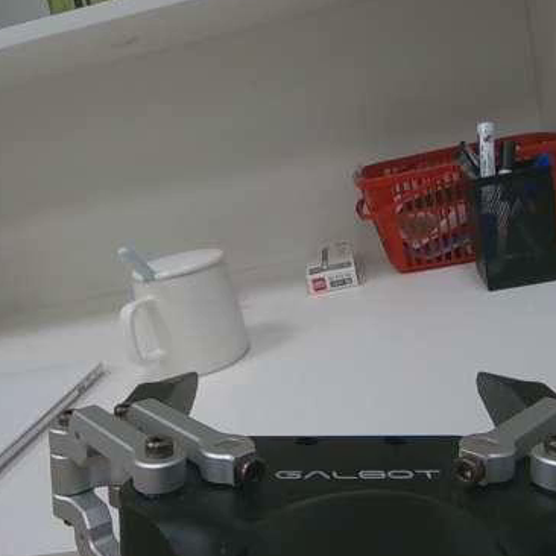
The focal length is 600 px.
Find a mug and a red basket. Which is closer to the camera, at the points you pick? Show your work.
Mug: pixel (181, 325), depth ≈ 50.2 cm
Red basket: pixel (415, 196), depth ≈ 64.2 cm
Compare the depths: 50.2 < 64.2
Closer to the camera: mug
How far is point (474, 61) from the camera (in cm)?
77.5
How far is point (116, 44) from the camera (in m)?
0.701
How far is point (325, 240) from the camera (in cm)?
84.6
